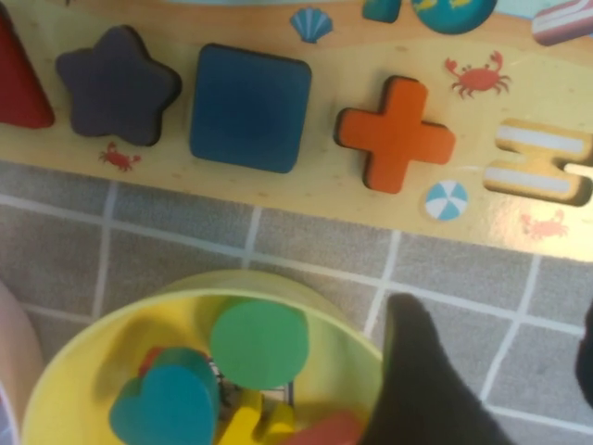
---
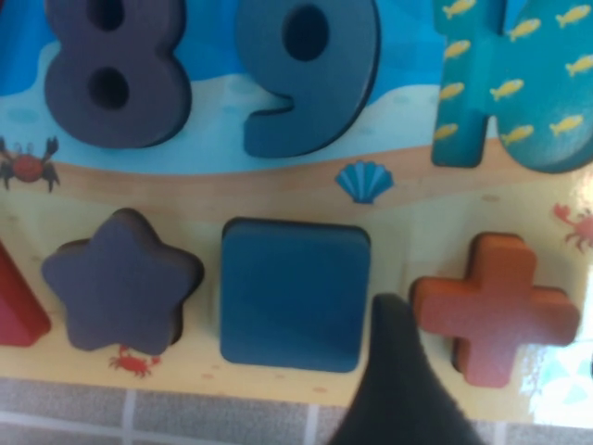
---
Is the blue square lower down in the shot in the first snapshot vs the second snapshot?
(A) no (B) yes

(A) no

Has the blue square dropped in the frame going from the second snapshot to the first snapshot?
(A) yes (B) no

(B) no

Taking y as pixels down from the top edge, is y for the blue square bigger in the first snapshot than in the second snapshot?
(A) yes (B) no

(B) no

